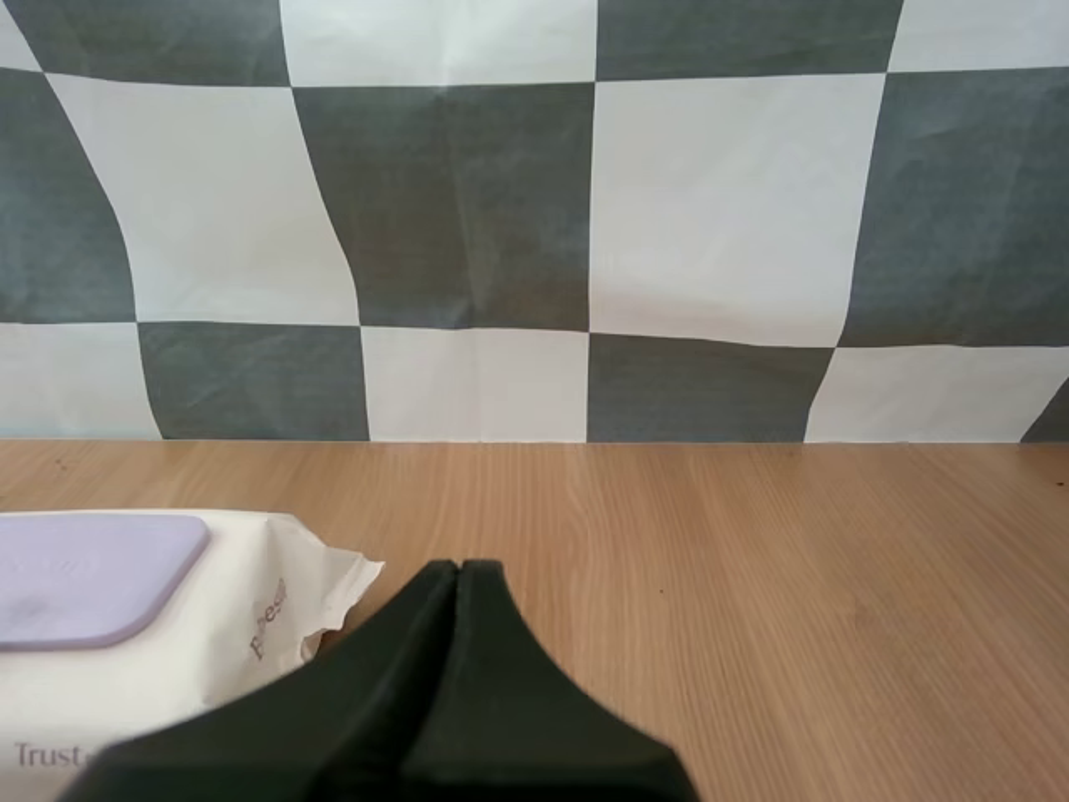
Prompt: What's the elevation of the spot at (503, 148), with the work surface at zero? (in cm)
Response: 19.5 cm.

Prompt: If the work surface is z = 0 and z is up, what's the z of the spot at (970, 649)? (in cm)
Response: 0.0 cm.

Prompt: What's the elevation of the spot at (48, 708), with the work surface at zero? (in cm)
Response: 6.3 cm.

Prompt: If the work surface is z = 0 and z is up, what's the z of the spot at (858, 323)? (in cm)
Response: 9.3 cm.

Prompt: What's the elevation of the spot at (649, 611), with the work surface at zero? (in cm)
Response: 0.0 cm.

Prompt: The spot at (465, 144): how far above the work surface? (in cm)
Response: 19.7 cm.

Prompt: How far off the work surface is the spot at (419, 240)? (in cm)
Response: 14.1 cm.

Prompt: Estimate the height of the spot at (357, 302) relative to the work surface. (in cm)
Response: 9.6 cm.

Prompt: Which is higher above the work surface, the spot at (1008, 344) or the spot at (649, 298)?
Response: The spot at (649, 298).

